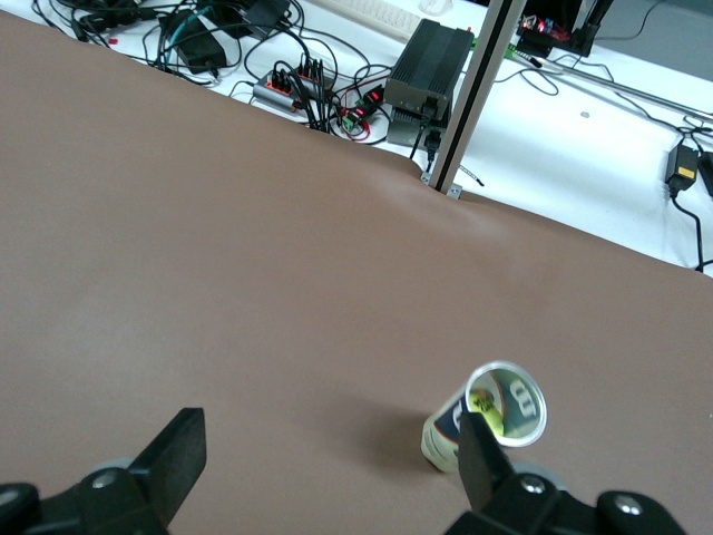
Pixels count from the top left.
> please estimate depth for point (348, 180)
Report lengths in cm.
79.4 cm
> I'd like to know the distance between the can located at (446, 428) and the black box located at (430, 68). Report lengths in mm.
668 mm
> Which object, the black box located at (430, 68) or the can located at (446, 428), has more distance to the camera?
the black box
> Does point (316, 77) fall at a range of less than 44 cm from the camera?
nope
